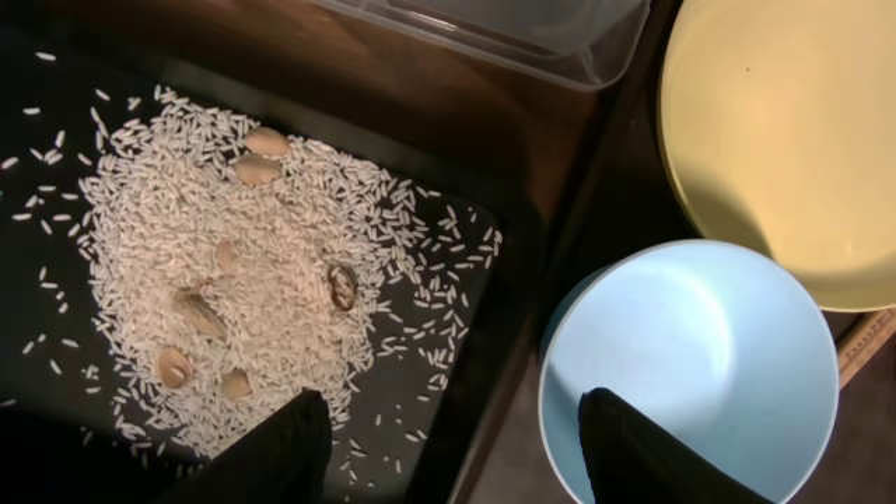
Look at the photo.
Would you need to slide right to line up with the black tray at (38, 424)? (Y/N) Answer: N
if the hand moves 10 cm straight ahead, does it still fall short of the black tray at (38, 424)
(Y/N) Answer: N
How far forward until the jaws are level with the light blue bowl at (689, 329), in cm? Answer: 10.9
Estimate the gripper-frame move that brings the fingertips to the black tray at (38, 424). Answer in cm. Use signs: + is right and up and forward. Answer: [-18.5, -8.6, 7.6]
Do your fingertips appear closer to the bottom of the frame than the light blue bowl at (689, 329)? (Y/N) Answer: Y
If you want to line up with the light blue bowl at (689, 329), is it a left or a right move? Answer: right
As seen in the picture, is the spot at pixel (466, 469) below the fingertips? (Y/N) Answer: Y
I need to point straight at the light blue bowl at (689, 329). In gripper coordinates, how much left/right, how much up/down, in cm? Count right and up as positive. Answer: [11.5, -5.7]
